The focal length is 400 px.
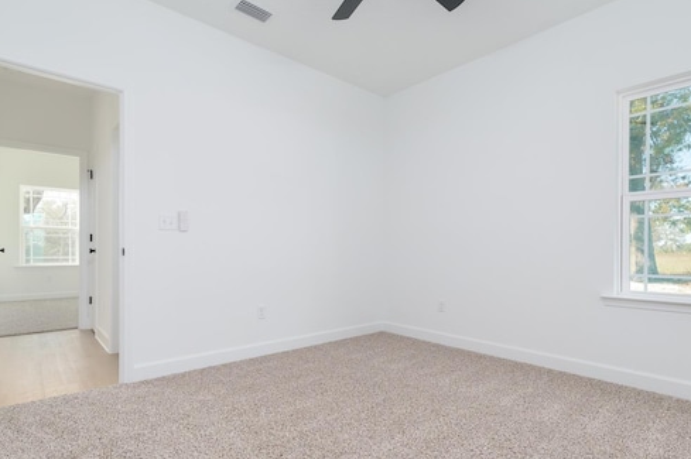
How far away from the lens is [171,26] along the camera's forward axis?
304cm

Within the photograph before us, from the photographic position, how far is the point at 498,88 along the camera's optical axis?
3.46 metres

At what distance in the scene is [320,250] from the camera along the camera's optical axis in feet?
12.9

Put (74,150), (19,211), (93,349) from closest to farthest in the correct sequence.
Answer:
(93,349) → (74,150) → (19,211)

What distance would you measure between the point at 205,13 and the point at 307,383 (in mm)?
2763

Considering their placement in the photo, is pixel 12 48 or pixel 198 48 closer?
pixel 12 48

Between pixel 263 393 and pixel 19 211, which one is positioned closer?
pixel 263 393

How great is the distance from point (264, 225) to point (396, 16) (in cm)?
193

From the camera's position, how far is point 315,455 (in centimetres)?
174

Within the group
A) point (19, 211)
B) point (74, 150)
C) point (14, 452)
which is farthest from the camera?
point (19, 211)

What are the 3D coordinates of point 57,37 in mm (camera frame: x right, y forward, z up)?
(-1746, 2571, 1159)

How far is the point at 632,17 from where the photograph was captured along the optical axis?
2676 millimetres

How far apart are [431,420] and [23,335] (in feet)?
15.0

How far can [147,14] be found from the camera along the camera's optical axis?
9.61ft

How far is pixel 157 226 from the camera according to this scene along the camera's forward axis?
2.91m

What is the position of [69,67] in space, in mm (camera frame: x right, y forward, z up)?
(-1696, 2599, 995)

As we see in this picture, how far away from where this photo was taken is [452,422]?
6.74 ft

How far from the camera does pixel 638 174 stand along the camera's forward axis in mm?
2700

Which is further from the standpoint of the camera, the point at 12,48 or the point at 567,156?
the point at 567,156

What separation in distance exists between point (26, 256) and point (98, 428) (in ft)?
22.4

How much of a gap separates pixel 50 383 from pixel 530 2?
14.0ft

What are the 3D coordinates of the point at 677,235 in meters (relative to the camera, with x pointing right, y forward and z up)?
(2.18, 2.54, -0.04)

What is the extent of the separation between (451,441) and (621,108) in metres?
2.52
